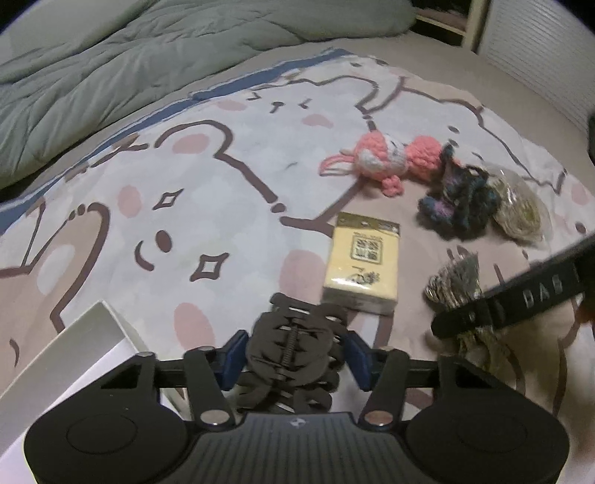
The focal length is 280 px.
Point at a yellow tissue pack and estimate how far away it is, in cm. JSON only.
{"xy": [363, 261], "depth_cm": 19.4}
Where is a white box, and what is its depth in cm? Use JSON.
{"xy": [93, 335], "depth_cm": 15.9}
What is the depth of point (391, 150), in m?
0.25
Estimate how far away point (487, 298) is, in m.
0.11
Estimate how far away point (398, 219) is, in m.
0.25
